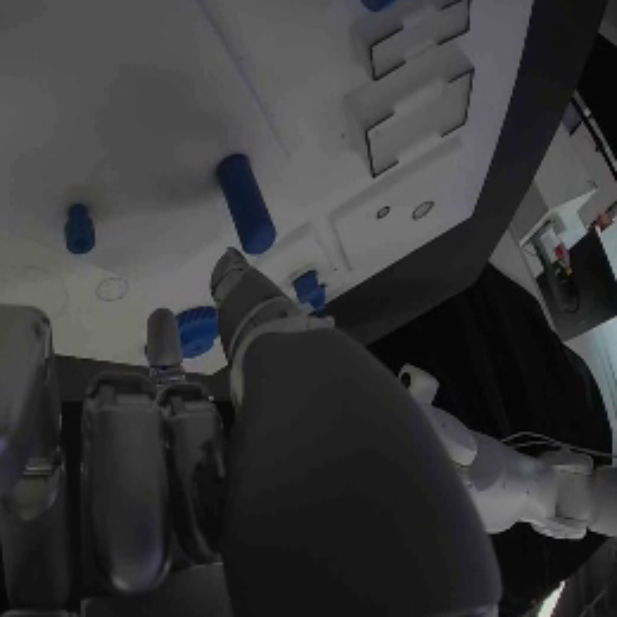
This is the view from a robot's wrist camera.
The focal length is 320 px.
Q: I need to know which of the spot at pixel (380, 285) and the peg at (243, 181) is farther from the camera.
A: The spot at pixel (380, 285) sits farther back.
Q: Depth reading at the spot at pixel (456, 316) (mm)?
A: Looks like 1743 millimeters.
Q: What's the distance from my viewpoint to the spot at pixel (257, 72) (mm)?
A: I'd estimate 127 millimeters.
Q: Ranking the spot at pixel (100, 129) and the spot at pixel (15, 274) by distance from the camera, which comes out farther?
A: The more distant is the spot at pixel (15, 274).
